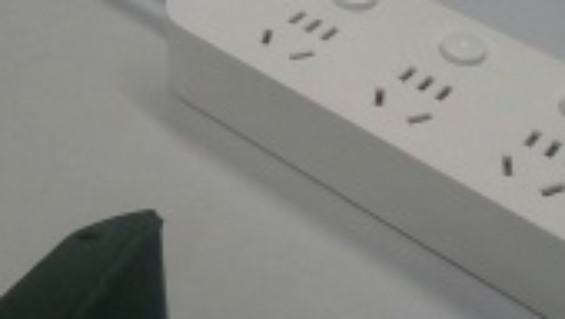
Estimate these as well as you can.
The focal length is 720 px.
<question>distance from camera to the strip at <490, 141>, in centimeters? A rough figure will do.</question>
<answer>19</answer>
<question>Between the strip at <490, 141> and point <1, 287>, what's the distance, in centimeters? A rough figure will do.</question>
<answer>14</answer>
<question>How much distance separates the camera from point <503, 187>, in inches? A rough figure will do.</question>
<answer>7</answer>
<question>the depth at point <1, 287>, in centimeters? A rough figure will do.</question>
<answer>19</answer>
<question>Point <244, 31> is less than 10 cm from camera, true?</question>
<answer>no</answer>
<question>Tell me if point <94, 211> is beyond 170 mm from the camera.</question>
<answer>yes</answer>
